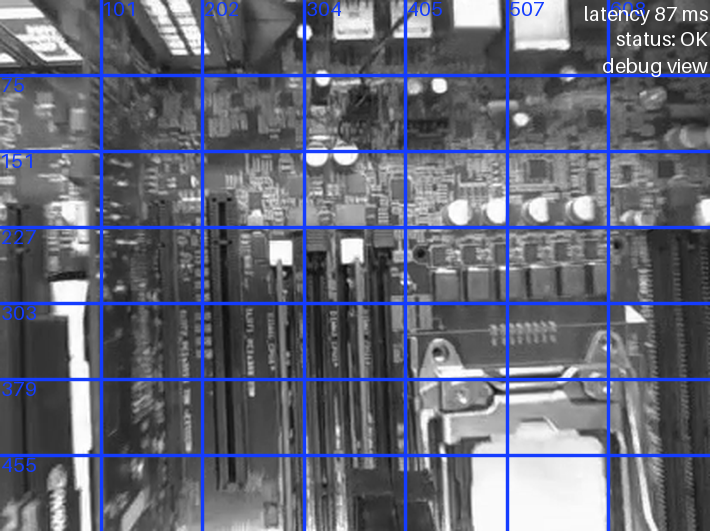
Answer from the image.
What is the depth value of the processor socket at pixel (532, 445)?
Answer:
Roughly 21.8 cm
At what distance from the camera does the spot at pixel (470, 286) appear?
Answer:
Roughly 21.8 cm
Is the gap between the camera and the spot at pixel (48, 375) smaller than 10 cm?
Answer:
No
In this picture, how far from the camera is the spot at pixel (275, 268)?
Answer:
Roughly 20.0 cm
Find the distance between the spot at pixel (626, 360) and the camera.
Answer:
Roughly 22.6 cm
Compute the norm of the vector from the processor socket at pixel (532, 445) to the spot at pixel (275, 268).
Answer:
Roughly 9.9 cm
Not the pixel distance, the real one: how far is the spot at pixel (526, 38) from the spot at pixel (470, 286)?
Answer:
Roughly 7.7 cm
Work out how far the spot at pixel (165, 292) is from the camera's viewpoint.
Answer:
Roughly 20.9 cm
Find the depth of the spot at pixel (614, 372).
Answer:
Roughly 22.2 cm
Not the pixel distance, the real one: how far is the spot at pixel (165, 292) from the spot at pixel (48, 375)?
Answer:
Roughly 6.5 cm
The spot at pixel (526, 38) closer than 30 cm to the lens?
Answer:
Yes
